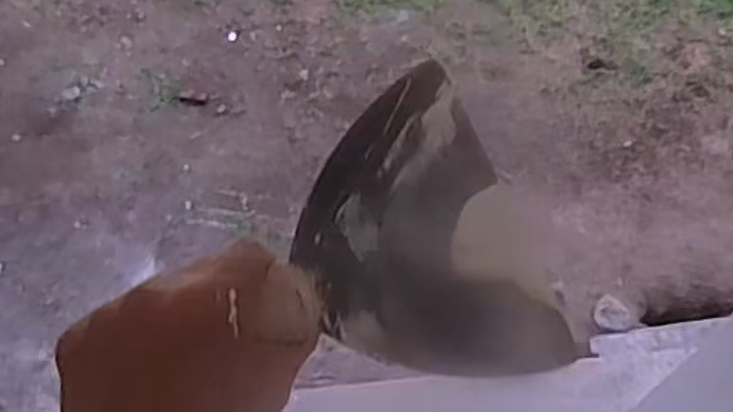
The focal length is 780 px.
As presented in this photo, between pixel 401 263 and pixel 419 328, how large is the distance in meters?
0.030

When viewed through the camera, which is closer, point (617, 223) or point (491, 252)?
point (491, 252)

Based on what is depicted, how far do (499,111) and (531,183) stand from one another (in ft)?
0.998

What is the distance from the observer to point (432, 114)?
349 mm

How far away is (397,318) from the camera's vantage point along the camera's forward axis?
0.346 meters

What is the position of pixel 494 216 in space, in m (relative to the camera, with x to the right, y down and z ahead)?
(0.054, 0.004, 0.332)

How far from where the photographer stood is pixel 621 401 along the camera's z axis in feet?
7.395

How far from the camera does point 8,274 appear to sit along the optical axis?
2643mm

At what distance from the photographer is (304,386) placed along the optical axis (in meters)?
2.240

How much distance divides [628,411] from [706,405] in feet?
0.790

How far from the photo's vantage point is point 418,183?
34.8 centimetres

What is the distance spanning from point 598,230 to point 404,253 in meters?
2.409

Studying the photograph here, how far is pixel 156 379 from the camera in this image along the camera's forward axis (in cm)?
31.6

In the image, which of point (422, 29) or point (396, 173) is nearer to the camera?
point (396, 173)

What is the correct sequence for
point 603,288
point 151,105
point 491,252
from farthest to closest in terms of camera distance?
1. point 151,105
2. point 603,288
3. point 491,252

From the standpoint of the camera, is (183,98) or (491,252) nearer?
(491,252)

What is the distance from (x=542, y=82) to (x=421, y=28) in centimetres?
48.9

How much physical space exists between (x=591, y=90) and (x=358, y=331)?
2.635 metres

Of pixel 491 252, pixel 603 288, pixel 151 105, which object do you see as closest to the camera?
pixel 491 252

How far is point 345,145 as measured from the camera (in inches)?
13.90

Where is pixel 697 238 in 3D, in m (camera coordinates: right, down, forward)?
(1.103, 0.108, 2.606)

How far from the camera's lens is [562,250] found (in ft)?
8.456

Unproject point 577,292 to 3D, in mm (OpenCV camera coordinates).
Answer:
(678, 278, 2513)
